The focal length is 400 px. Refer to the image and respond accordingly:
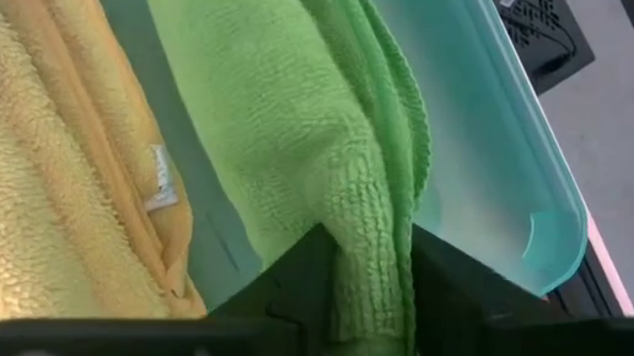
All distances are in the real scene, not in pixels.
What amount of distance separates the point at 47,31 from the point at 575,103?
4.239 feet

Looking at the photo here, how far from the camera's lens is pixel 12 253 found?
0.365 feet

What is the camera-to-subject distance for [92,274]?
124 mm

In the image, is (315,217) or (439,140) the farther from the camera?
(439,140)

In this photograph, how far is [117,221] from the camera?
13.5 centimetres

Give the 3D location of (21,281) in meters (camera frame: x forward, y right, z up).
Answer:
(0.111, -0.081, -0.029)

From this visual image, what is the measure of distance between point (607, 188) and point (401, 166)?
50.52 inches

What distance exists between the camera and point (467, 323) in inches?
2.53

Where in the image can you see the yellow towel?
[31,156]

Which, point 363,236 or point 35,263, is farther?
point 35,263

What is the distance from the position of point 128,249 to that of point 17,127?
51 mm

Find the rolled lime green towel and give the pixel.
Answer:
[288, 92]

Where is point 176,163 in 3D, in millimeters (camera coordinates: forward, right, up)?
(162, -57, 6)

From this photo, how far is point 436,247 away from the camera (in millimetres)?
88

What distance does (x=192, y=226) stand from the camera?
0.161 m

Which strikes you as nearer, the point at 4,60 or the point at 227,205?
the point at 4,60

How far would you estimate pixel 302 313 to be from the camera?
0.061 m

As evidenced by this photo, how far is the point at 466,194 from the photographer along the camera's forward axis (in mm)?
181

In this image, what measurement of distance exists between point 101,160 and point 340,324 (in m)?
0.102
